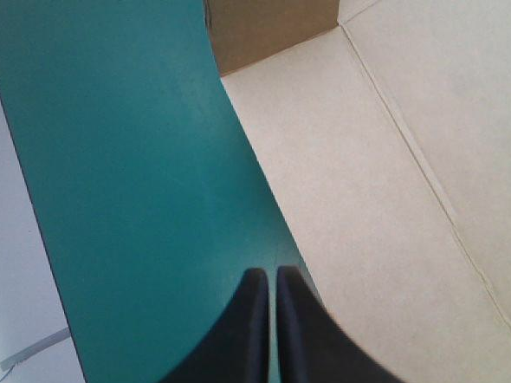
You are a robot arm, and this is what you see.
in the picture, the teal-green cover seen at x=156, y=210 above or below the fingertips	above
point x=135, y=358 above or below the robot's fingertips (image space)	below
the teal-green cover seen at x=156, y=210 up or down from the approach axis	down
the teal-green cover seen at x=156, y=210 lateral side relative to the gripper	left
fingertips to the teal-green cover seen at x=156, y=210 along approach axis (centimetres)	26
